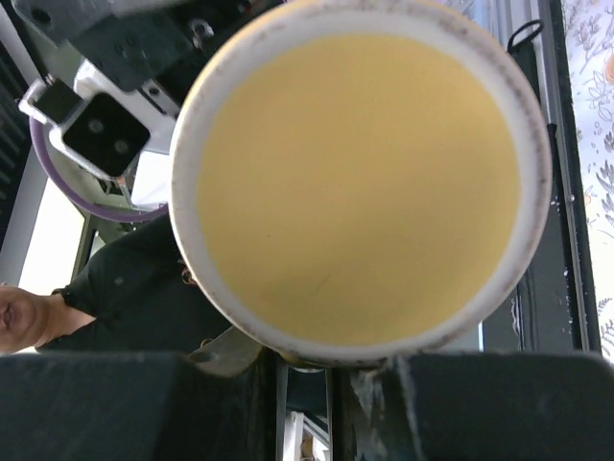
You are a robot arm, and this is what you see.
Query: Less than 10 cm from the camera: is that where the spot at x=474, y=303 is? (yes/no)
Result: Yes.
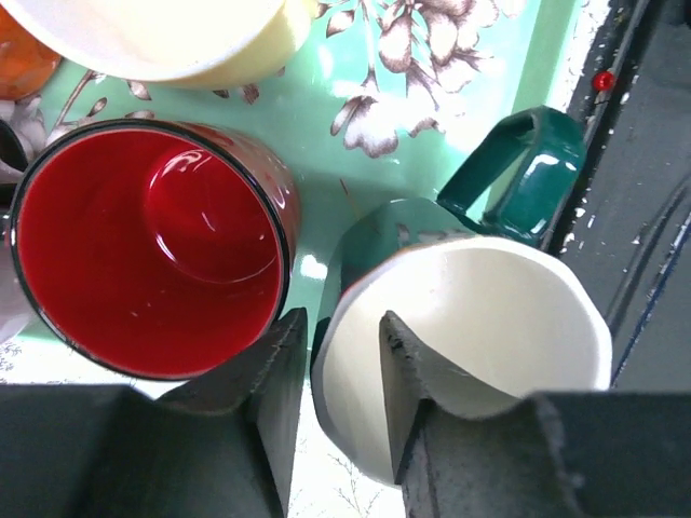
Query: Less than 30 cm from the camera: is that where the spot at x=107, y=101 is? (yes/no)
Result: Yes.
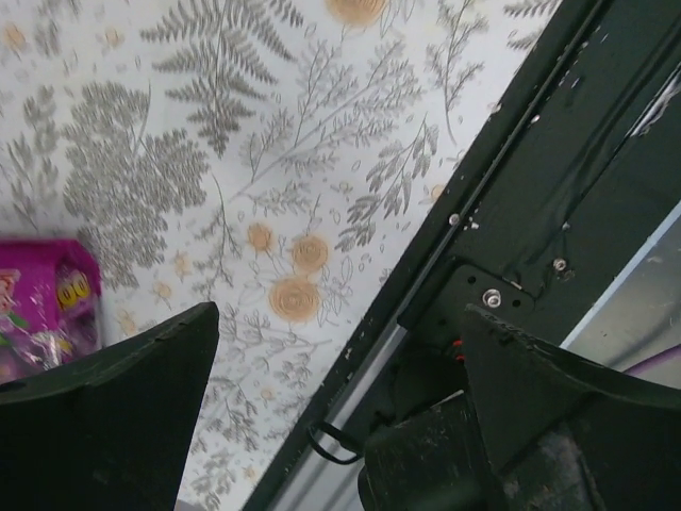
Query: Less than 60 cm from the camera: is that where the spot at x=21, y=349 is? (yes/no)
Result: Yes.
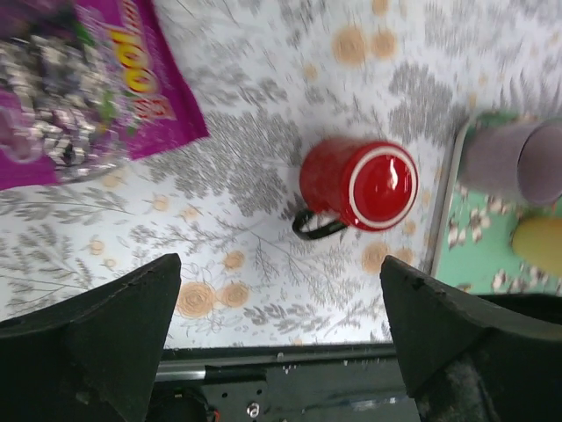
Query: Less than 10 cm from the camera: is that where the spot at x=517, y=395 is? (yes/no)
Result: Yes.
